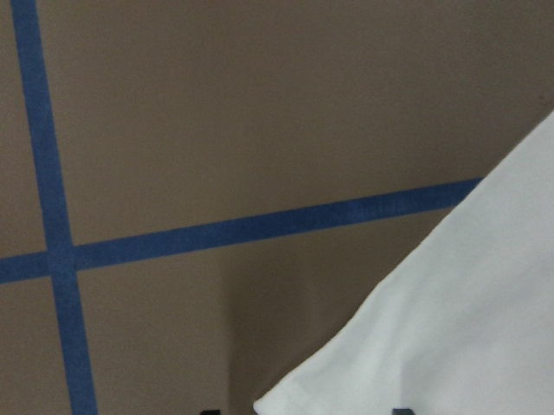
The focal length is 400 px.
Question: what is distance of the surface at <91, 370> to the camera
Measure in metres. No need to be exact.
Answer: 0.16 m.

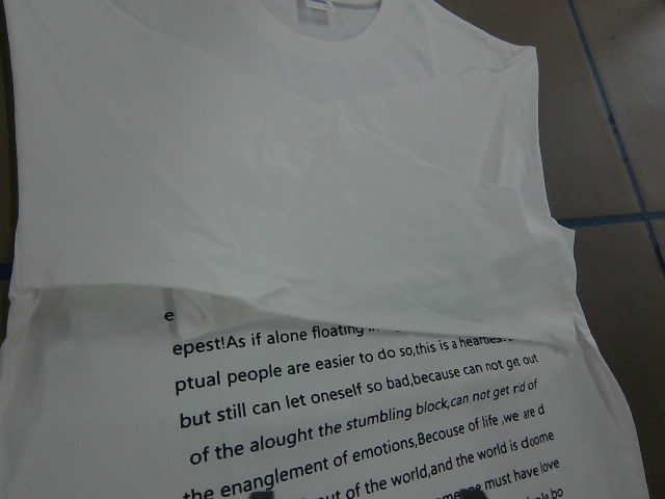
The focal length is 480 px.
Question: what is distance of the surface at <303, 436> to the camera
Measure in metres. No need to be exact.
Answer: 0.33 m.

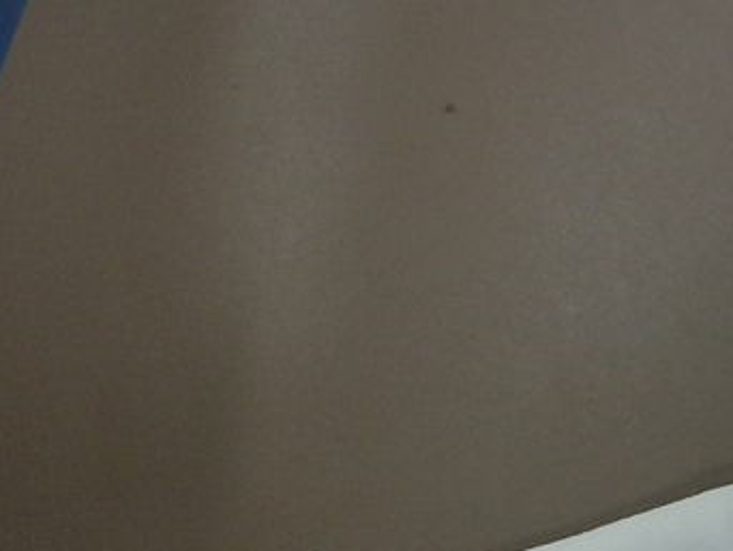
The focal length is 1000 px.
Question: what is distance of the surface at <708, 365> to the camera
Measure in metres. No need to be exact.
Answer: 0.27 m.

